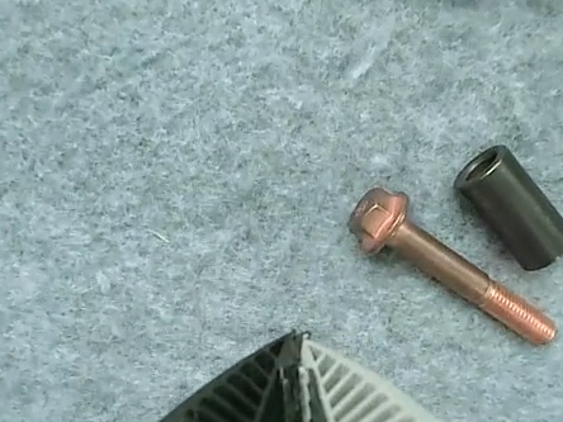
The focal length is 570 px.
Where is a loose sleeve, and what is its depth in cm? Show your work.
Pixel: (514, 208)
Edges: (472, 158), (554, 260)
Span in pixels = sqrt((554 - 472)**2 + (260 - 158)**2) = 131 px
True span ~ 3.7 cm
Depth = focal length * true span / span in pixels = 570 * 3.7 / 131 = 16.1 cm
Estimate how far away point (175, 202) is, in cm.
17.5
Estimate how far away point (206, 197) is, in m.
0.174
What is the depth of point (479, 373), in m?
0.194
